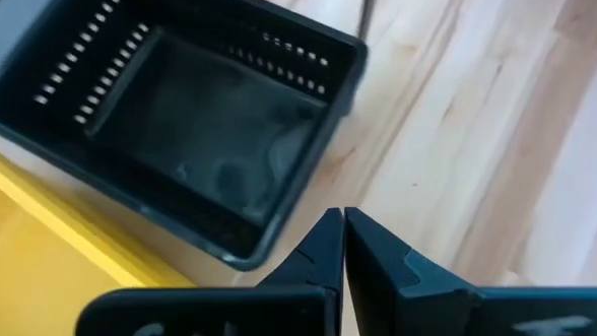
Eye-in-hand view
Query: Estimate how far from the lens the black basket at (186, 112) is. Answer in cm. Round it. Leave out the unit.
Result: 26
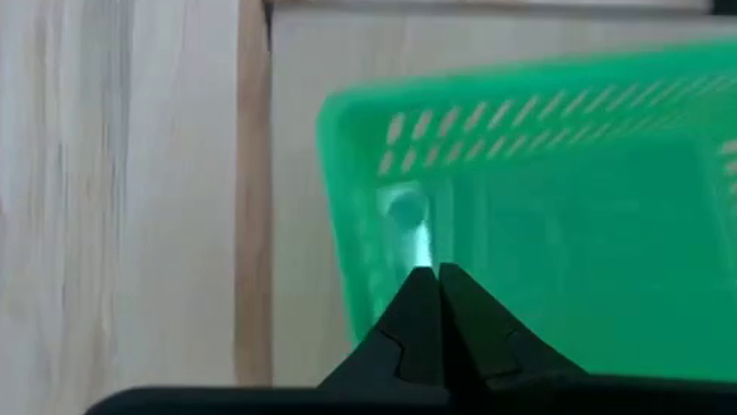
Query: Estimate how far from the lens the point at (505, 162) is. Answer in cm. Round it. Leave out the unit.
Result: 17
